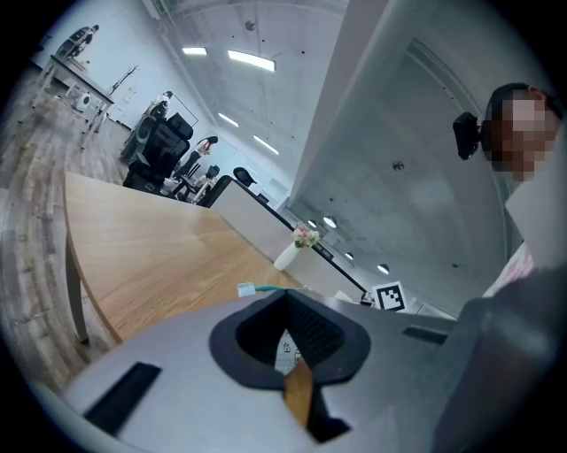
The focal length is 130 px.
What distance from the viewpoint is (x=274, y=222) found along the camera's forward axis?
33.42 inches

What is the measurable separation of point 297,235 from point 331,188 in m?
4.634

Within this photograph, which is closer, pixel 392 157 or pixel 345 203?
pixel 392 157

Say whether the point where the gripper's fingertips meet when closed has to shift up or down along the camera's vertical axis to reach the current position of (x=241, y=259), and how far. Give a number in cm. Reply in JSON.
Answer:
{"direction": "down", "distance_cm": 8.9}

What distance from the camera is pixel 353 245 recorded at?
22.371 feet

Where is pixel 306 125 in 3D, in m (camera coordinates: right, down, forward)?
(0.631, -2.732, 3.124)

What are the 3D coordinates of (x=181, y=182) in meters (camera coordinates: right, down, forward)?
(-1.129, -0.464, 1.219)

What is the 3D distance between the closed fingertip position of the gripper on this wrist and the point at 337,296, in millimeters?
582

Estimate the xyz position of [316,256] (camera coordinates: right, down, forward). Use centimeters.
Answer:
(21.6, 20.8, 84.9)

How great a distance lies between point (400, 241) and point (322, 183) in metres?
3.679

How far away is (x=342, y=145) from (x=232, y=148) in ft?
14.432

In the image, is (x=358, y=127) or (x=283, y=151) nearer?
(x=358, y=127)

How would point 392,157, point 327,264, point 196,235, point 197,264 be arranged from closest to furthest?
point 197,264 → point 196,235 → point 327,264 → point 392,157

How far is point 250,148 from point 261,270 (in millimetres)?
6112

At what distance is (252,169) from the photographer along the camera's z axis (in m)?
5.139

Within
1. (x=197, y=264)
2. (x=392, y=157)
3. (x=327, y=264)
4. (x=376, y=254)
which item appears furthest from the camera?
(x=376, y=254)

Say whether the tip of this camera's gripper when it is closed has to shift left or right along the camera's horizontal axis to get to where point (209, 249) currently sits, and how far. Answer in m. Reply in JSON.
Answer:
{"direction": "left", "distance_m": 0.247}

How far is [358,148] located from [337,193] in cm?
224.0

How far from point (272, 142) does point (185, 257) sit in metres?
5.703

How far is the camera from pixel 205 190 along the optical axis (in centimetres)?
217.2

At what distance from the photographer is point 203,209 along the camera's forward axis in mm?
669

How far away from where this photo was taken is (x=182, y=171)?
109.70 inches

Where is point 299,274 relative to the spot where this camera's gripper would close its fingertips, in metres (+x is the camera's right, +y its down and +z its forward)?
(0.097, 0.278, 0.733)

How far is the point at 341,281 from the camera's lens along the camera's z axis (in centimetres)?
85.0

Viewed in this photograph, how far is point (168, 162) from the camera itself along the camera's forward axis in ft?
3.515

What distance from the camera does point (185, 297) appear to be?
18.7 centimetres
